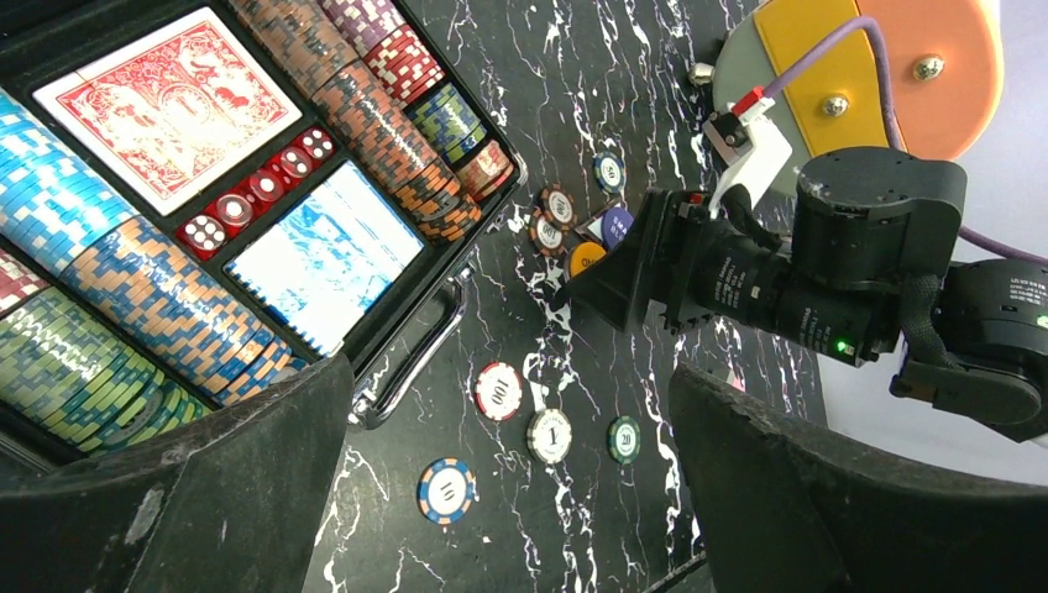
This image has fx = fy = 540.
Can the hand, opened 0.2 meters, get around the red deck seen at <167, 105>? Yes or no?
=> Yes.
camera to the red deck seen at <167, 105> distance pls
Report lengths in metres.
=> 0.244
